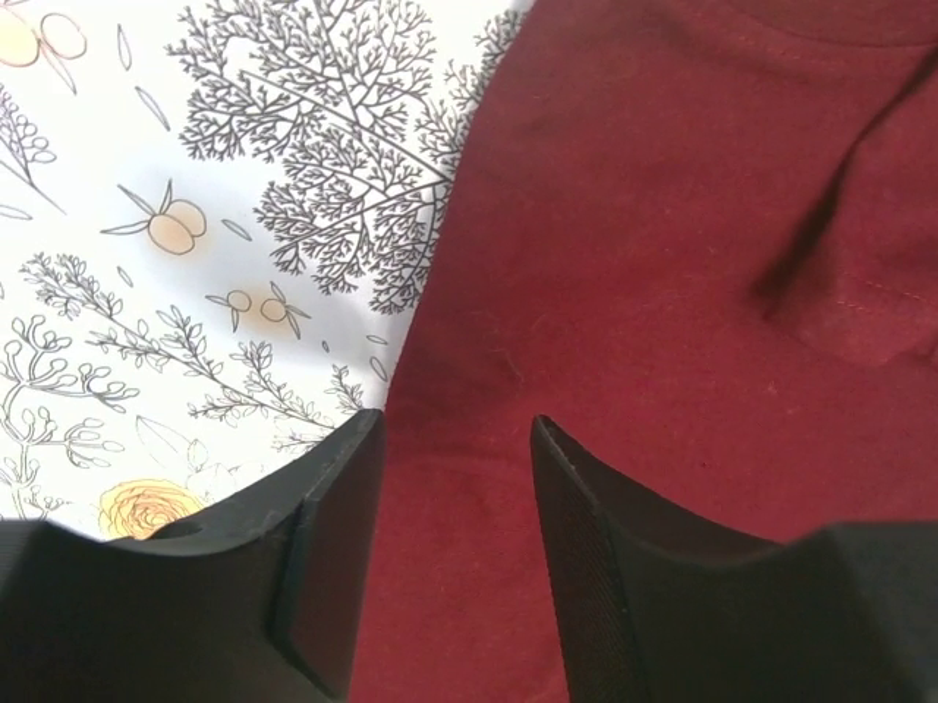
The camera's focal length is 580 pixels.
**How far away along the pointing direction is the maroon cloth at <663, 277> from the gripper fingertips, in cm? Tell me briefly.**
Approximately 3.4 centimetres.

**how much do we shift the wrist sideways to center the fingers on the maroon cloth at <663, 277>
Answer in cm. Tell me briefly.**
It comes to 5.6 centimetres to the right.

